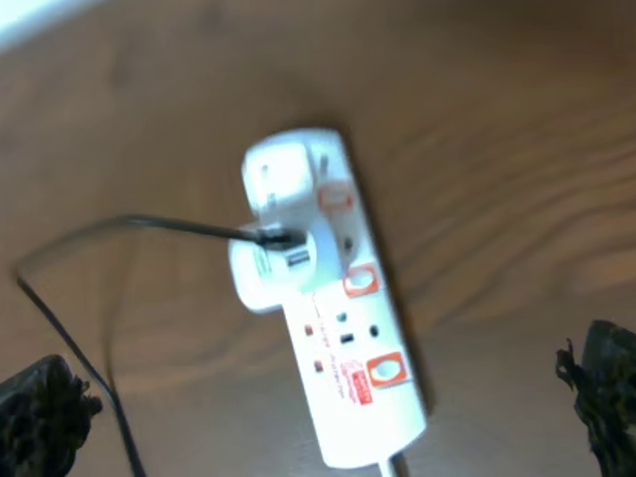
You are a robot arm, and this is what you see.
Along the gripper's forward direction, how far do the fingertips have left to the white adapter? 6.6 inches
